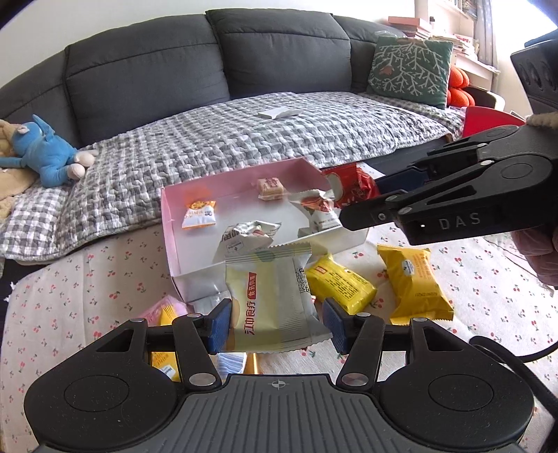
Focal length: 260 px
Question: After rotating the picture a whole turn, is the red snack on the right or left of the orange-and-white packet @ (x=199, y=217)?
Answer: right

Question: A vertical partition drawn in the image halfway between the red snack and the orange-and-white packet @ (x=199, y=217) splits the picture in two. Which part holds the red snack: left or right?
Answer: right

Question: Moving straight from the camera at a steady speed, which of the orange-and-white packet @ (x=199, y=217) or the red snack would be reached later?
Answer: the orange-and-white packet

